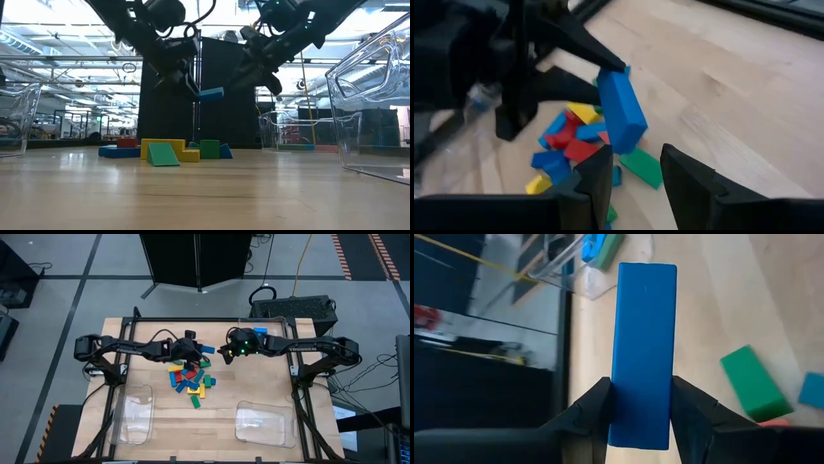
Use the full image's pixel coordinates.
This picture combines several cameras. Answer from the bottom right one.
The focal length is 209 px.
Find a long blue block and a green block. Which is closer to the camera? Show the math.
Long blue block: at (643, 343), depth ≈ 9.6 cm
Green block: at (753, 384), depth ≈ 16.8 cm
Depths: 9.6 < 16.8
Closer to the camera: long blue block
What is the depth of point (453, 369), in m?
1.069
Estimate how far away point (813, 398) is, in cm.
14.6
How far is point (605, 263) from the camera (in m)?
0.347
